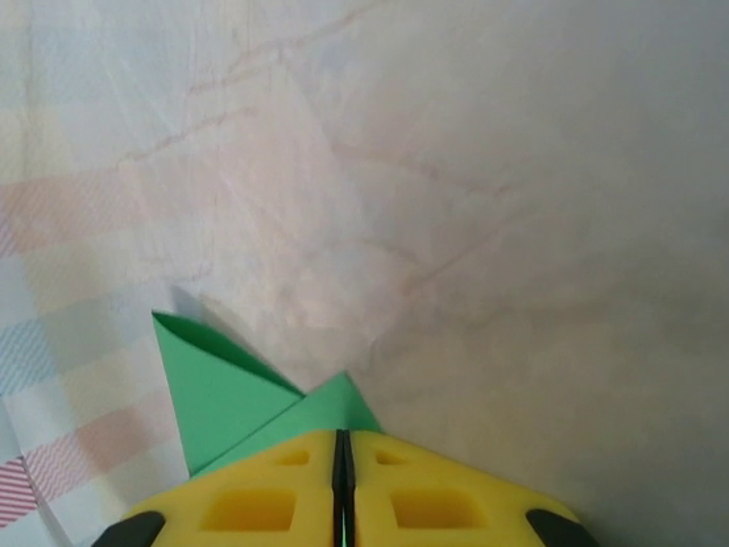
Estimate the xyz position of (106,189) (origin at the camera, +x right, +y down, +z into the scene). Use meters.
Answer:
(-0.074, -0.024, 0.144)

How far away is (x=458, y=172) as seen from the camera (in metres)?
0.062

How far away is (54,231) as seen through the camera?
0.197 meters

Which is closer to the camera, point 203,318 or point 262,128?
point 262,128

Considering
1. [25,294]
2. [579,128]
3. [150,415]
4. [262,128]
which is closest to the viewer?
[579,128]

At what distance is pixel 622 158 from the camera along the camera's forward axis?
0.049m

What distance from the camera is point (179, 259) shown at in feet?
0.405

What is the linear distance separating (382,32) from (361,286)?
3.6cm

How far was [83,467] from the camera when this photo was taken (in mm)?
321

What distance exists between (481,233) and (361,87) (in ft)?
0.082

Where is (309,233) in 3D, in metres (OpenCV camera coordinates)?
(-0.009, -0.007, 0.085)

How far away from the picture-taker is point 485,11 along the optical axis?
53 mm

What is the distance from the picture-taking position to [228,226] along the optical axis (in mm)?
102

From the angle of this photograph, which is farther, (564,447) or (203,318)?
(203,318)

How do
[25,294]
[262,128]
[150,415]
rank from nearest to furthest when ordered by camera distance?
[262,128] → [150,415] → [25,294]

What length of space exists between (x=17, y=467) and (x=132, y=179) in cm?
71.3

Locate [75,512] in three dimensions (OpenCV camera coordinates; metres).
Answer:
(-0.238, 0.197, 0.416)

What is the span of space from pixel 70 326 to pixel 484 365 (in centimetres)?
21.8

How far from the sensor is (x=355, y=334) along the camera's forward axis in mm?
85

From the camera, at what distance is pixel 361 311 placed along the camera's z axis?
0.082 m

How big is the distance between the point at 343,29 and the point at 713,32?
0.041m

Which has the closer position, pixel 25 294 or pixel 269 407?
pixel 269 407

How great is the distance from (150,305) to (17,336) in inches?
10.99
